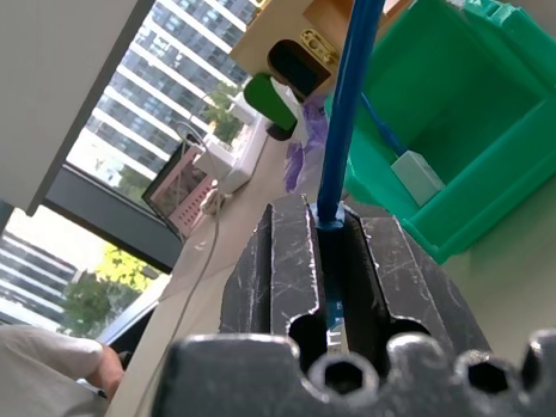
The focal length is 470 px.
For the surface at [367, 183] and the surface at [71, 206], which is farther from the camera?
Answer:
the surface at [71, 206]
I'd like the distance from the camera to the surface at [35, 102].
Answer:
0.873 metres
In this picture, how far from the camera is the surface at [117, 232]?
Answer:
1.144 metres
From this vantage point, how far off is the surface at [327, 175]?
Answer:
0.083 metres
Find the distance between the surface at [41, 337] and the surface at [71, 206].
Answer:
0.318 metres
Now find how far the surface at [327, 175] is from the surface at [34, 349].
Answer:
1.002 metres
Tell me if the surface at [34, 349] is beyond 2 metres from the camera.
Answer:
nope
